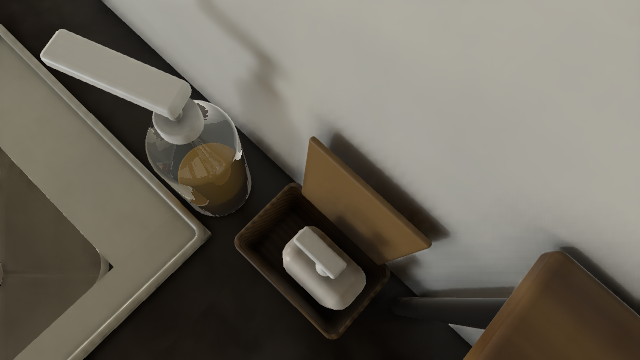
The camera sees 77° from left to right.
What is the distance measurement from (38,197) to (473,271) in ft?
1.947

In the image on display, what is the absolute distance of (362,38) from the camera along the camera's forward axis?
0.169 m

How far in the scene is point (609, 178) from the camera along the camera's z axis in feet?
0.421

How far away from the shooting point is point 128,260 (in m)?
0.409

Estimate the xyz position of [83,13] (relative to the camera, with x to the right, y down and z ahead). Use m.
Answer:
(-0.287, -0.202, 0.492)

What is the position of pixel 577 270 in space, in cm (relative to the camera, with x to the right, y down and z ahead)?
(10.4, 3.6, 16.3)

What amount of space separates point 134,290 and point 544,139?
1.282 feet

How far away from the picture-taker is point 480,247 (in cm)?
23.4

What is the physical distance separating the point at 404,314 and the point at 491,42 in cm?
31.4

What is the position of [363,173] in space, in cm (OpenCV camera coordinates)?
(3.0, -0.5, 28.3)

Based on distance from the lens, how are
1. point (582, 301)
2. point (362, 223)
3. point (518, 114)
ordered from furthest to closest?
point (362, 223) → point (582, 301) → point (518, 114)

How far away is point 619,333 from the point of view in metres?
0.158

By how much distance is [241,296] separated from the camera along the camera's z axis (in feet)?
1.367

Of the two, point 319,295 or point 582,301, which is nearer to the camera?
point 582,301

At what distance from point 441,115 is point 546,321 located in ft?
0.296

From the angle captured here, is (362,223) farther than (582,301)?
Yes

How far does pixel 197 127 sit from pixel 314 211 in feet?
0.543

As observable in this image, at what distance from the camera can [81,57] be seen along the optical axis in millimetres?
240

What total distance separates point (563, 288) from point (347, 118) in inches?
5.33

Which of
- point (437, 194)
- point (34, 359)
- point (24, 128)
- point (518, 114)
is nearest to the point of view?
point (518, 114)

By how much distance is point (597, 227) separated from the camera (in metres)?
0.149

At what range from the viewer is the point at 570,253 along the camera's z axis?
0.174 meters
